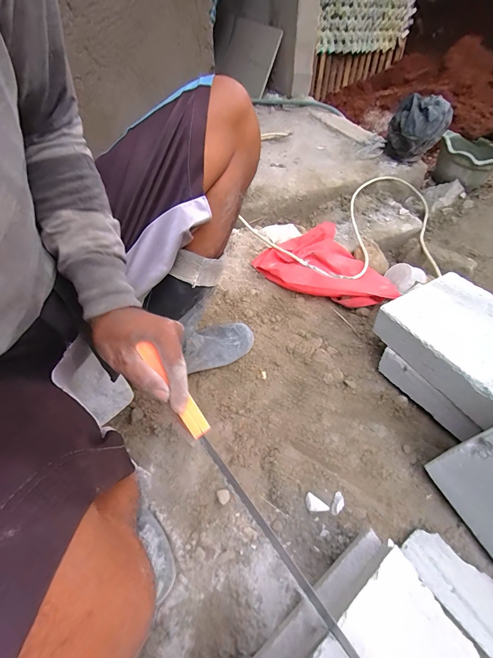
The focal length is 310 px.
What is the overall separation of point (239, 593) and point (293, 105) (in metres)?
1.877

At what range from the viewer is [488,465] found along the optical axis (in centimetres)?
41.9

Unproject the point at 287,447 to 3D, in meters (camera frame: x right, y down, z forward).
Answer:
(0.073, 0.210, 0.558)

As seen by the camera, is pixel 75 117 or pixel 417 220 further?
pixel 417 220

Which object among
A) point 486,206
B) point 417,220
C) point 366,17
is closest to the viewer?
point 417,220

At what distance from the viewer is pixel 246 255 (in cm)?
87.7

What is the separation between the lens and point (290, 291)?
0.820 m

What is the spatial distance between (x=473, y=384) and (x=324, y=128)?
1.394 m

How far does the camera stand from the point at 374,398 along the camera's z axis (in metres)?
0.642

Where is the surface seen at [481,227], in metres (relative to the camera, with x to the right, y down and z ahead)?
(0.754, -0.327, 1.012)

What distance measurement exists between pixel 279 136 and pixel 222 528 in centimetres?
142.3

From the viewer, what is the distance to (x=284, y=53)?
1.501m

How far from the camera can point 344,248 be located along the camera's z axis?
952 millimetres

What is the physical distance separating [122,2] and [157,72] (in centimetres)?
10.4

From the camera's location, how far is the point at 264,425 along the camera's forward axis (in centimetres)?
58.8

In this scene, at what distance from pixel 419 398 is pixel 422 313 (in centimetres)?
16.5

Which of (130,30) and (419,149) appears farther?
(419,149)

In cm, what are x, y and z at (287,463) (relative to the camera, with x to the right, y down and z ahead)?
(7.0, 22.8, 53.6)

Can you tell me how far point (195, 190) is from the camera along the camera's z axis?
1.383 feet

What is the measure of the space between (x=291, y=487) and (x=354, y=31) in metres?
2.261

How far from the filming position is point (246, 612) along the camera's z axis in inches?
16.45

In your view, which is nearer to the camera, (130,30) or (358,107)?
(130,30)

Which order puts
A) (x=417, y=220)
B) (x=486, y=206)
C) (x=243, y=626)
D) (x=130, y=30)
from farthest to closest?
(x=486, y=206), (x=417, y=220), (x=130, y=30), (x=243, y=626)
